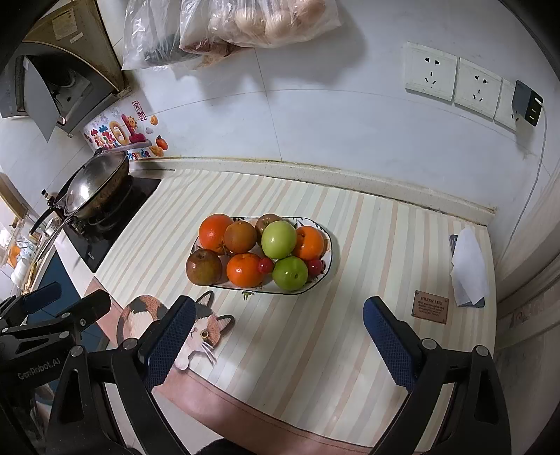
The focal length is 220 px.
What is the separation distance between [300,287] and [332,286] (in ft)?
0.213

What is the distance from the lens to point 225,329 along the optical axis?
1.112 feet

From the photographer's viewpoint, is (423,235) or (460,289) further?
(423,235)

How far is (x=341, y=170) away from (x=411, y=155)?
6.43 inches

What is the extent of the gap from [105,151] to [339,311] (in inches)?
50.37

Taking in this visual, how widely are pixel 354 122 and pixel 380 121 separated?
5.0cm

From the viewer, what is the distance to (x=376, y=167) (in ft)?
1.332

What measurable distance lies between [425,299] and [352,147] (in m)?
0.322

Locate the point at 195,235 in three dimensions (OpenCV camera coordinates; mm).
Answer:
(-196, -7, 481)

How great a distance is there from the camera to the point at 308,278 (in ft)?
1.115

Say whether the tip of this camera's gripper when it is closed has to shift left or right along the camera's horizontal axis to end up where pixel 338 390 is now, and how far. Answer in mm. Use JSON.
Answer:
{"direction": "right", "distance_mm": 86}

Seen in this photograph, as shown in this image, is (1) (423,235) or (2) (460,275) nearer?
(2) (460,275)

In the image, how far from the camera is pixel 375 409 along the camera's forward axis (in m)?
0.218

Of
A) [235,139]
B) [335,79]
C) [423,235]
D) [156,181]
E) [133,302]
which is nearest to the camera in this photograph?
[335,79]

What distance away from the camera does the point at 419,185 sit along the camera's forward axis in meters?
0.386

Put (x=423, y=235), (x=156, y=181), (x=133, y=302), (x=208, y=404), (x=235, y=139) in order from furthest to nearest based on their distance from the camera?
(x=156, y=181) → (x=235, y=139) → (x=133, y=302) → (x=423, y=235) → (x=208, y=404)

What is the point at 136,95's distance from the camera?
1.479 ft

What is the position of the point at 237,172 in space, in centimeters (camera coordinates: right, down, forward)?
(-11.6, -18.5, 58.3)

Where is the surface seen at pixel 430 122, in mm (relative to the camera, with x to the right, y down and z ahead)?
(264, -201, 267)

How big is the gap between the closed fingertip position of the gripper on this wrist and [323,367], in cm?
22.6

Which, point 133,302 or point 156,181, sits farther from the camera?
point 156,181

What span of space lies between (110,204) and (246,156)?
46.6 centimetres

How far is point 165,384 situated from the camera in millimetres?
285

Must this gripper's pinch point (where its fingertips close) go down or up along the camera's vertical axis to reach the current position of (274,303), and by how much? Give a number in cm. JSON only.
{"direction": "down", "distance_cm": 7.5}

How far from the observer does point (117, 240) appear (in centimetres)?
53.5

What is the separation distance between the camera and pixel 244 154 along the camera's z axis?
0.535 meters

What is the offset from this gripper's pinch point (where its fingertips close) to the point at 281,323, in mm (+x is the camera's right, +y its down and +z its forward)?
(4, 101, 202)
